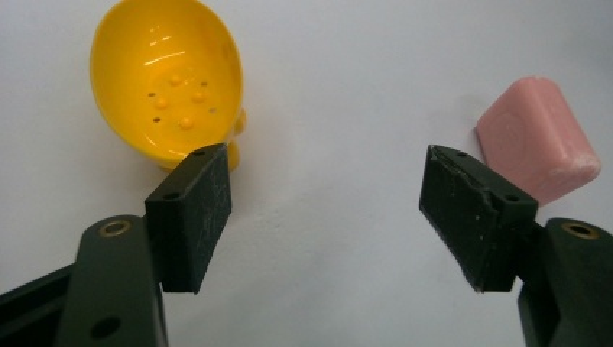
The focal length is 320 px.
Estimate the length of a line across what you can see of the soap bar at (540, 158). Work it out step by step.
Actual size ≈ 7.6 cm
Edge pixels: (504, 92), (562, 196)
Apparent size = √((562 − 504)² + (196 − 92)²) = 119 px
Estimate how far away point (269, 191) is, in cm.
19.2
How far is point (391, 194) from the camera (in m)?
0.20
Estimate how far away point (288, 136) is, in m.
0.22
